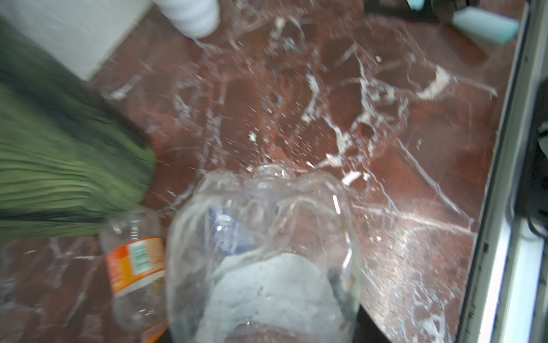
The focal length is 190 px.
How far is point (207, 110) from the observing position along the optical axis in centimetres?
33.5

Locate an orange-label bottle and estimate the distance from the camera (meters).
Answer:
(133,267), 0.212 meters

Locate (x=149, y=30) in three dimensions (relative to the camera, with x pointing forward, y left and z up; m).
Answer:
(0.424, 0.274, 0.290)

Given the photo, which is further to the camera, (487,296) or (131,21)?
(131,21)

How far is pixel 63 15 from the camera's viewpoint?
1.190ft

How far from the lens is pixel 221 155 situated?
0.304m

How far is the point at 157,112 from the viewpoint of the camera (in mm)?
349

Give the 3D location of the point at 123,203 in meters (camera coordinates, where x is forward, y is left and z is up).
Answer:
(0.269, 0.210, -0.043)

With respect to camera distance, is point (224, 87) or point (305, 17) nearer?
point (224, 87)

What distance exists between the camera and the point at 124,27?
0.436 meters

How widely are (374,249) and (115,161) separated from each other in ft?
1.108

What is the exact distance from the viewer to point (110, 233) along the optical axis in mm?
226

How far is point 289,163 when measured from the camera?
0.284 m

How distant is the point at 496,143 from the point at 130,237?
18.70 inches

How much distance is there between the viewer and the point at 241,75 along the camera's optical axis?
34.8 centimetres

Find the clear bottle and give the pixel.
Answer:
(261, 237)

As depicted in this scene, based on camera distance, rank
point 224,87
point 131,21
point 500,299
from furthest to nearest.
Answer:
point 131,21, point 224,87, point 500,299

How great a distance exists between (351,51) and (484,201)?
0.276 meters

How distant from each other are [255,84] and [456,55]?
321 mm
